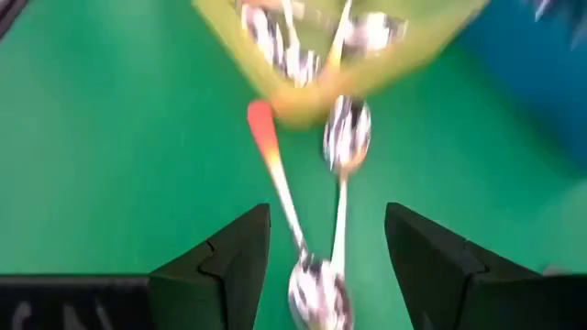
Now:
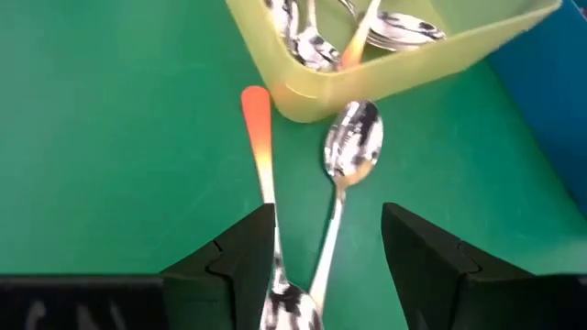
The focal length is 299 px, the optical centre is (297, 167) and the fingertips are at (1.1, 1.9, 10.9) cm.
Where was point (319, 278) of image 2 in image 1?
[337, 246]
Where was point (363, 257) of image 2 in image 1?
[373, 226]
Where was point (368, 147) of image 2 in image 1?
[359, 135]
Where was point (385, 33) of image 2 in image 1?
[358, 37]
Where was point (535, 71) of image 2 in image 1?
[498, 46]
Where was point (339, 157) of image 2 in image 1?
[336, 147]
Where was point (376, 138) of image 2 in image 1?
[365, 127]
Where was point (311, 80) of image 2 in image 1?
[298, 88]
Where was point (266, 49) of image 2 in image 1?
[258, 71]
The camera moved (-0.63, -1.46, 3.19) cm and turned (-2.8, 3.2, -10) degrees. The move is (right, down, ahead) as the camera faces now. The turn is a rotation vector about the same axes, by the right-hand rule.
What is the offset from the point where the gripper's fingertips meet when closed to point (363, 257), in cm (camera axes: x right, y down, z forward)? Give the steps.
Same point in image 1: (373, 226)
Lens distortion: small
With the camera's turn undone = (373, 226) rotated by (2.8, -3.2, 10) degrees = (345, 221)
Shift in y = 221 - 257 = -36 px
Pixels from centre = 221 - 167 = 54 px
Depth = (focal length * move down - pixels from centre * move ahead) / shift = (299 * (-1.46) - 54 * 3.19) / (-36) = (-436.54 - 172.26) / (-36) = -608.8 / (-36) = 16.9 cm
Right of the camera = (x - centre x) * depth / focal length = (363 - 297) * 16.9 / 299 = 3.7 cm
Down from the camera = (y - centre y) * depth / focal length = (257 - 167) * 16.9 / 299 = 5.1 cm
Offset = (right, down, depth) - fingertips = (3.7, 5.1, 16.9) - (1.1, 1.9, 10.9) = (2.6, 3.2, 6.0) cm
Would closing now pinch that exact spot? no
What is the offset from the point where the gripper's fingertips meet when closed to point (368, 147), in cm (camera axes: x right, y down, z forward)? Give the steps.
Same point in image 1: (359, 135)
Lens distortion: small
With the camera's turn undone = (359, 135) rotated by (2.8, -3.2, 10) degrees = (348, 130)
Shift in x = 348 - 368 = -20 px
Pixels from centre = 348 - 297 = 51 px
Depth = (focal length * move right - pixels from centre * move ahead) / shift = (299 * (-0.63) - 51 * 3.19) / (-20) = (-188.37 - 162.69) / (-20) = -351.06 / (-20) = 17.6 cm
Right of the camera = (x - centre x) * depth / focal length = (368 - 297) * 17.6 / 299 = 4.2 cm
Down from the camera = (y - centre y) * depth / focal length = (147 - 167) * 17.6 / 299 = -1.2 cm
Offset = (right, down, depth) - fingertips = (4.2, -1.2, 17.6) - (1.1, 1.9, 10.9) = (3.1, -3.1, 6.7) cm
Would closing now pinch that exact spot? no
